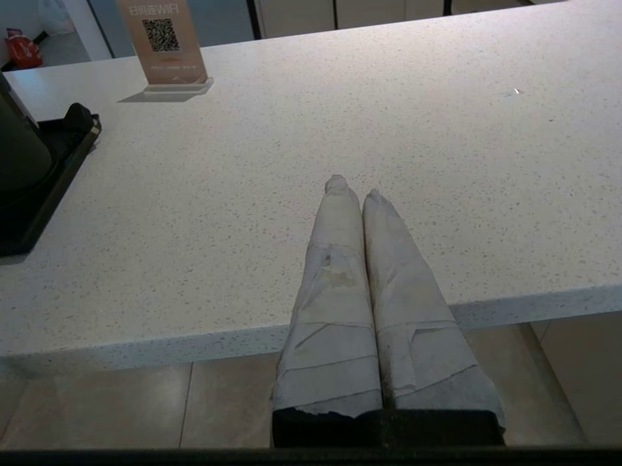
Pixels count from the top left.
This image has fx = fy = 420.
need distance the spot at (88, 44) to the spot at (453, 285)
Give it in centimetres. Round it. 195 cm
Find which of the spot at (101, 109) and the spot at (453, 285) lies farther from the camera. the spot at (101, 109)
how far away is the spot at (183, 262) from the camera in this shot
Give it in centimetres. Round it. 38 cm
what's the real distance the spot at (52, 219) to the spot at (101, 109)
Give it in centimetres. Round it. 24 cm
How far does the spot at (52, 219) lie from the point of view of this shot, in centimetres? Round it. 44 cm
